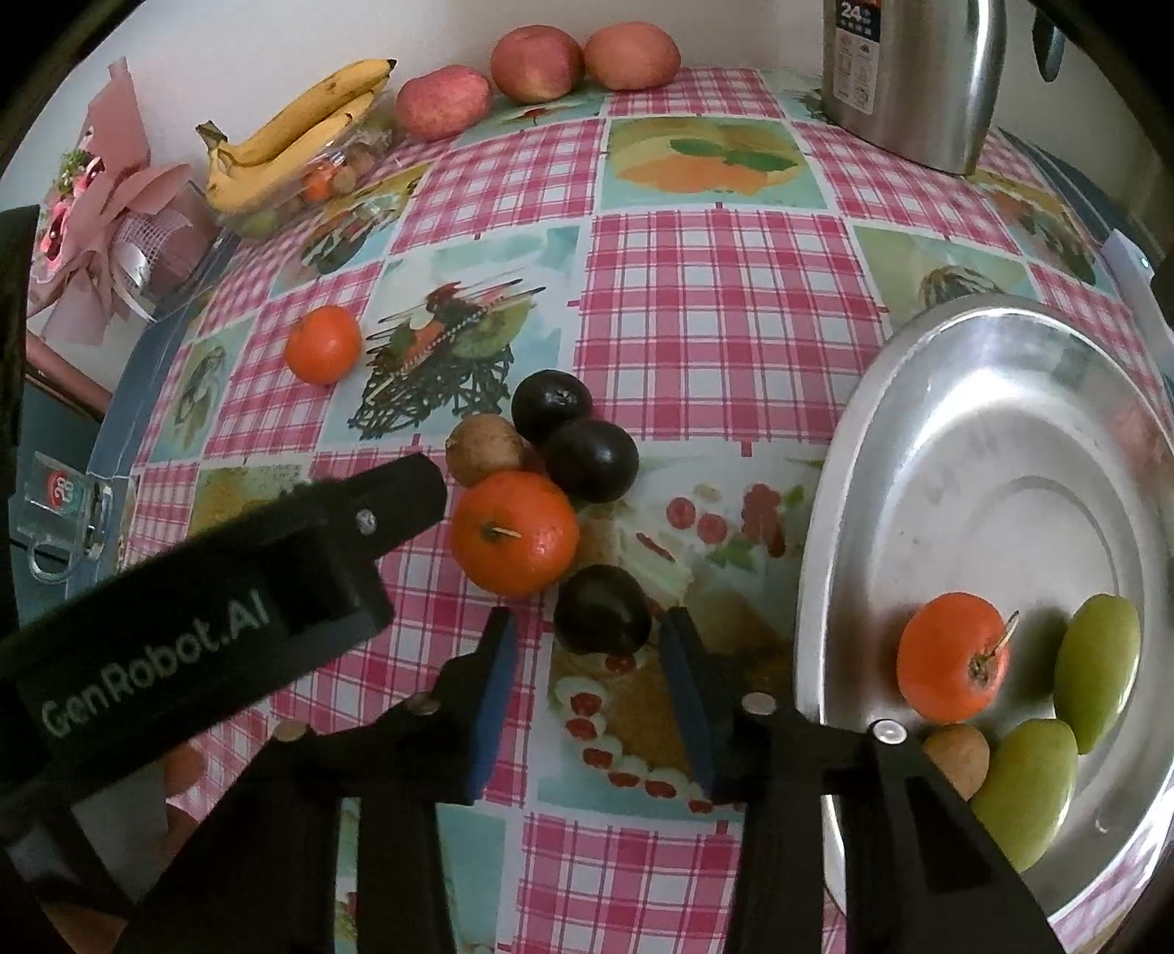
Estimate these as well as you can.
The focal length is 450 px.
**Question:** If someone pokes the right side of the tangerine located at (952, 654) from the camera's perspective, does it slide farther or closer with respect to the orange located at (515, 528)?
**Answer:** Closer.

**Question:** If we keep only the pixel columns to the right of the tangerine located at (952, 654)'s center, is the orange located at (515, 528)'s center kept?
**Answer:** No.

